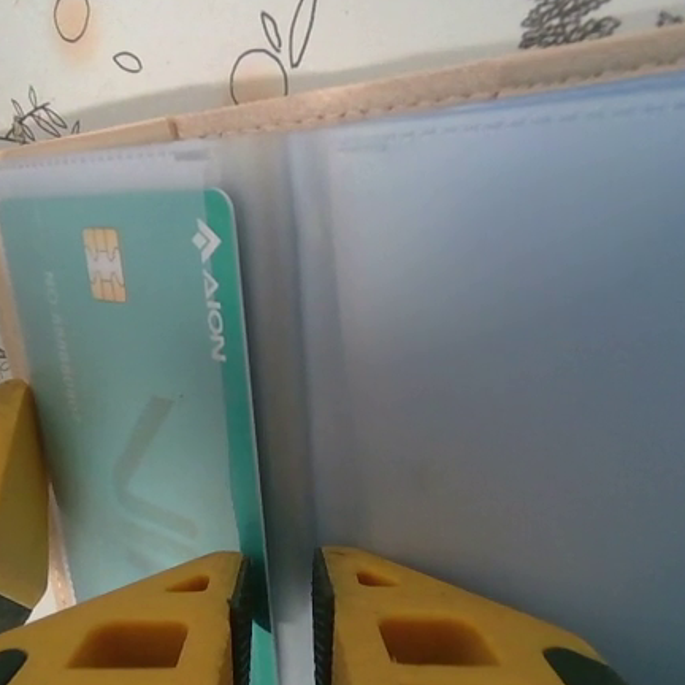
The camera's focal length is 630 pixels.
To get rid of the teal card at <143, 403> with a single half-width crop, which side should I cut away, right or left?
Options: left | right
left
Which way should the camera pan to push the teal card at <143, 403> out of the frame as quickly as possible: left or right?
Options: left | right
right
